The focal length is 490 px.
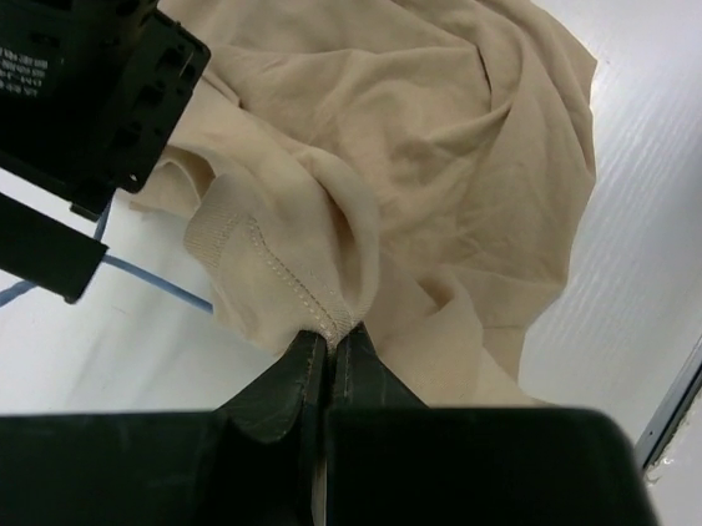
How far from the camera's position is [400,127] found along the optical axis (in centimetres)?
32.0

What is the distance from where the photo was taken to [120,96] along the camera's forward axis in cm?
15.6

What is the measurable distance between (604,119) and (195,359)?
0.321 m

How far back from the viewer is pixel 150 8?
0.130 metres

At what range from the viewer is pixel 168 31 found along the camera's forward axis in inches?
6.80

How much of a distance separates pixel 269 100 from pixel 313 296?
24.4 centimetres

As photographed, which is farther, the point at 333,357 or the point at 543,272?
the point at 543,272

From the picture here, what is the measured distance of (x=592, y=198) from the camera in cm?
30.2

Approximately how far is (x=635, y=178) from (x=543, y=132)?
0.065 meters

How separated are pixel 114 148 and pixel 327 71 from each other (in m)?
0.212

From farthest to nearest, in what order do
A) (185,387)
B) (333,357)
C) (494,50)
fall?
(185,387), (494,50), (333,357)

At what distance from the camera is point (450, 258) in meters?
0.308

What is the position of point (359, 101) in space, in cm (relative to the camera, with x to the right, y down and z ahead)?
(0.6, -10.9, 33.0)

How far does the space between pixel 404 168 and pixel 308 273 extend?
0.189 m

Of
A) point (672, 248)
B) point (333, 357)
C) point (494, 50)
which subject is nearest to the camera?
point (333, 357)

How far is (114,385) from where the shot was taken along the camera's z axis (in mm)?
367

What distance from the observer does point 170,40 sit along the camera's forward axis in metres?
0.173

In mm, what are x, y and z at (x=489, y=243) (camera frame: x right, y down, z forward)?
(86, -12, 301)

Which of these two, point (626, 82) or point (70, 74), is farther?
point (626, 82)

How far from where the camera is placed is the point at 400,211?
31.4 centimetres

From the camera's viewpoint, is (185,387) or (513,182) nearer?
(513,182)

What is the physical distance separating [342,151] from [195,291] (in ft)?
0.489

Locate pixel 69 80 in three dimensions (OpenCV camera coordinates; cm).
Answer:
(-7.5, -4.9, 13.2)
